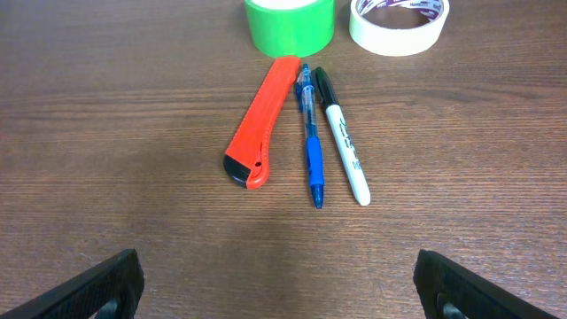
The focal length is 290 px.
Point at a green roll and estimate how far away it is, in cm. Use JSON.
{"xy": [292, 31], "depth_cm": 26.7}
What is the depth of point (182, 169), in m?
0.237
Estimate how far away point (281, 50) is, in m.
0.286
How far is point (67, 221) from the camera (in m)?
0.224
